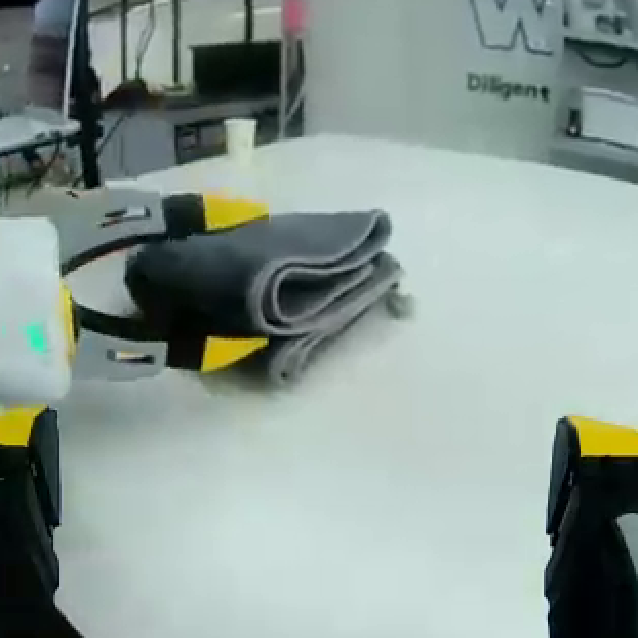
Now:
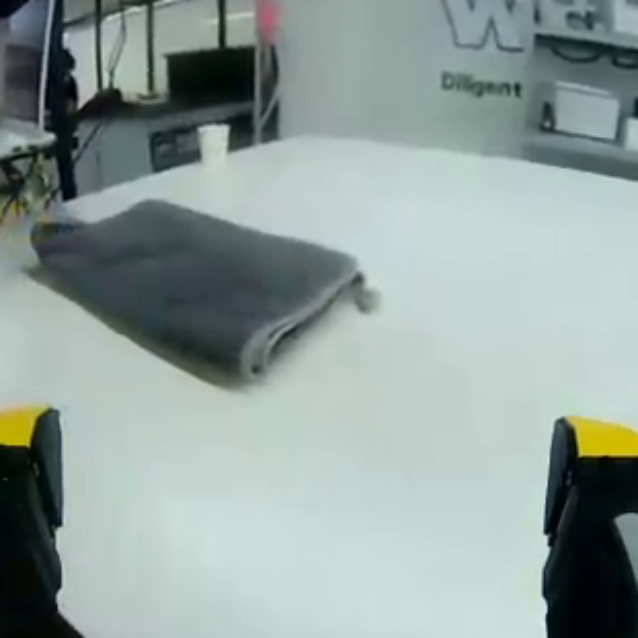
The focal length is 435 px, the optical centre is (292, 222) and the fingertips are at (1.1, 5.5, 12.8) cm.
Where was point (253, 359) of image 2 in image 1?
[283, 366]
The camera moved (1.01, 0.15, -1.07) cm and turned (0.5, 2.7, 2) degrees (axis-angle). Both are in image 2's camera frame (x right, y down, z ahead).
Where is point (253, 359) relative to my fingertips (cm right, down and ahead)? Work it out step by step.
Match in image 1: (283, 366)
Lens distortion: too large to triangulate
Depth by eye ≈ 27.7 cm
Right of the camera ≈ -2.6 cm
Down from the camera ≈ 9.1 cm
From the fingertips = (right, down, depth) - fingertips = (-2.6, 9.1, 27.7) - (1.1, 5.5, 12.8) = (-3.7, 3.6, 14.9) cm
If I closed now, would that point be between the fingertips? no
